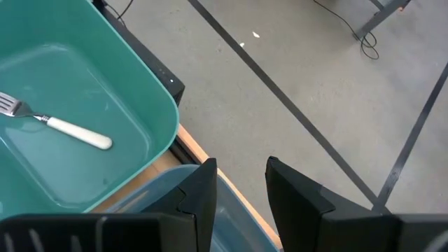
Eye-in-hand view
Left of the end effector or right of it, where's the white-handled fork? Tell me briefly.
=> That's left.
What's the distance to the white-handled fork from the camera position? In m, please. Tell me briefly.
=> I'd say 0.300 m.
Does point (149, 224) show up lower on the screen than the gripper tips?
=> Yes.
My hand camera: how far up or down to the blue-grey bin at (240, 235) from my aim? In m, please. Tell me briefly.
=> That's 0.166 m down, gripper frame.
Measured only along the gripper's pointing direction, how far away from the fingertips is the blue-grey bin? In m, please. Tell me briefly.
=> Still 0.118 m.
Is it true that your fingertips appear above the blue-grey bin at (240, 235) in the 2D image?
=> Yes.
